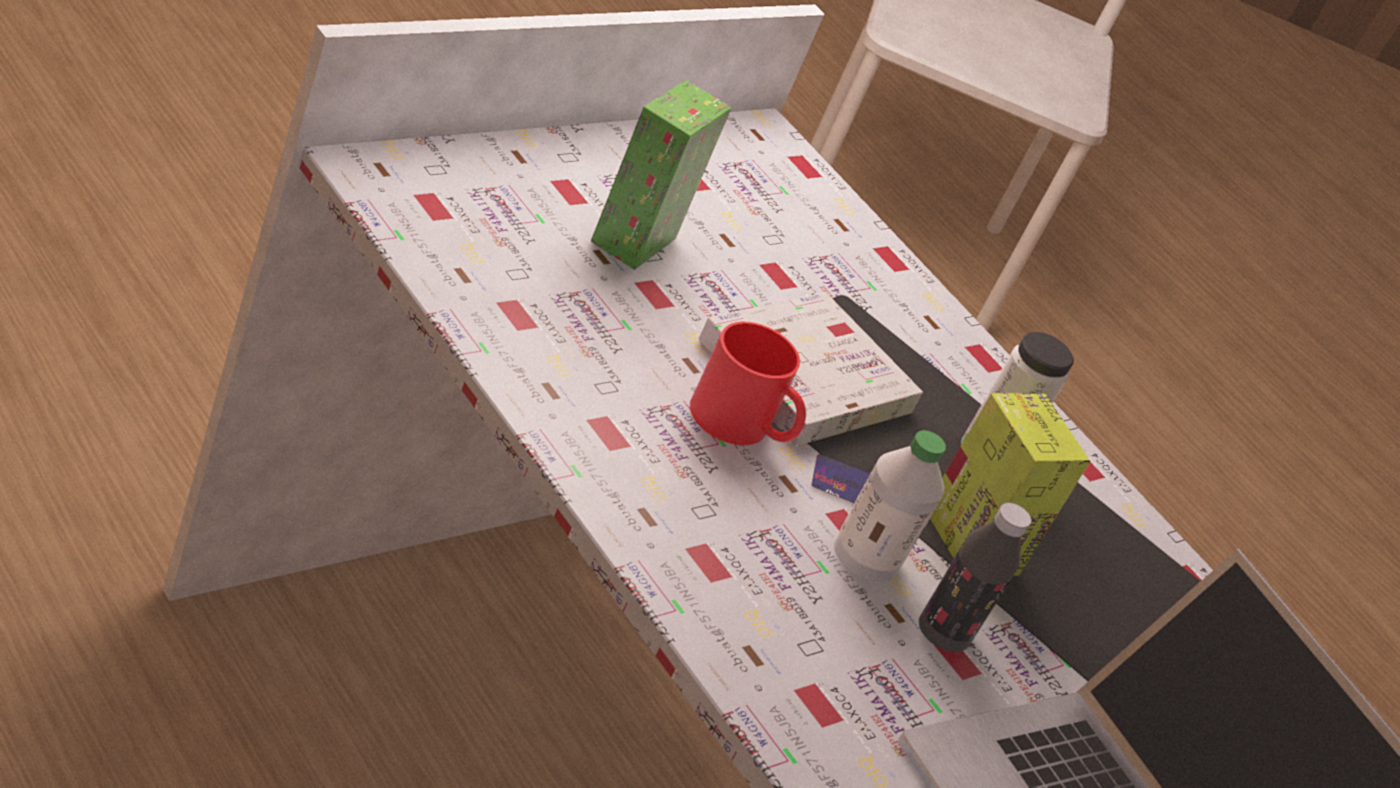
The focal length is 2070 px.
(1) Is the bottle at pixel (975, 580)'s width under 0.04 metres? Reply YES or NO.
Solution: NO
(2) I'm wondering how far the mug at pixel (748, 386) is from the box at pixel (1010, 470). No need to be exact.
Solution: 0.3 metres
